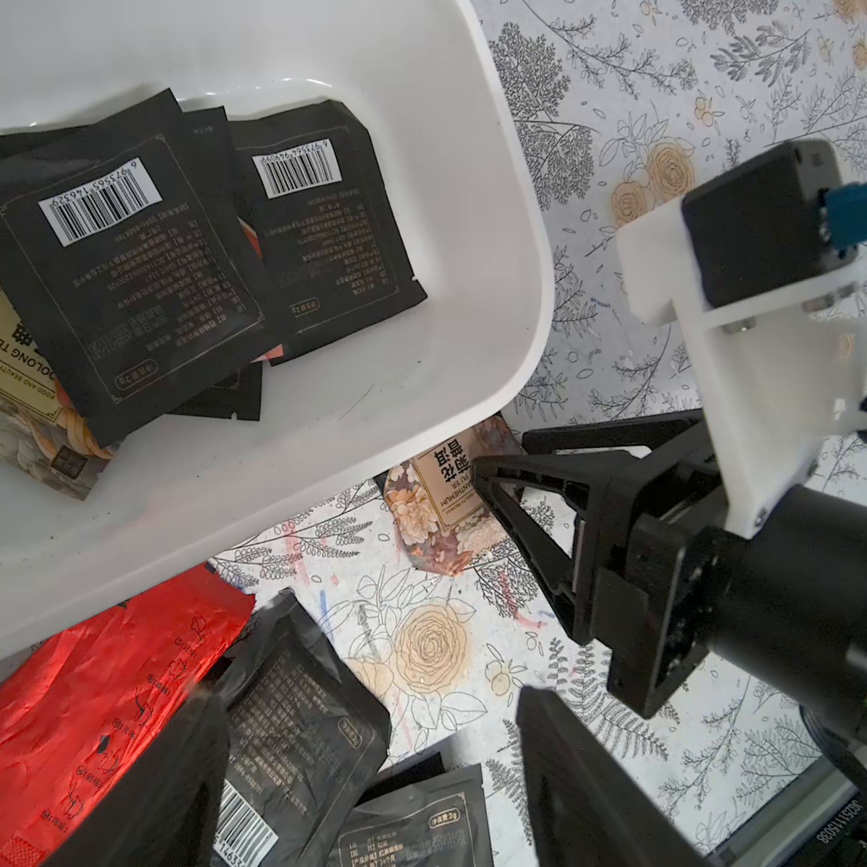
Prompt: Which thirds line would the red sachet at <11, 781> have to cross the centre of the frame to reach: left or right?
Response: Right.

Prompt: If the gripper was sweeping rightward in the camera view to line up with the red sachet at <11, 781> and stopped now, which describes its error, overshot or stopped short?
Response: Overshot.

